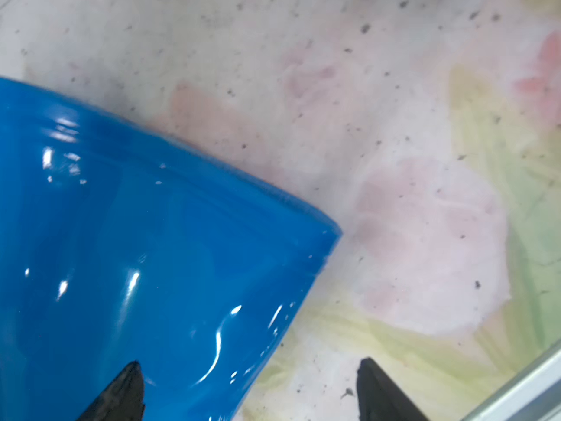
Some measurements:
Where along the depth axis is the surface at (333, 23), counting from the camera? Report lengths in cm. ~11.9 centimeters
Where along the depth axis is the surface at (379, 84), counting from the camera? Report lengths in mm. ~121 millimeters
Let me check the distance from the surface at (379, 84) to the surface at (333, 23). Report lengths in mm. ~29 millimeters
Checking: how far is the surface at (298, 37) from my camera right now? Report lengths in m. ~0.122 meters
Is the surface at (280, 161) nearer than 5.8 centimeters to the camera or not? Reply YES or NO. NO
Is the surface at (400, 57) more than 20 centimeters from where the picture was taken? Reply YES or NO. NO
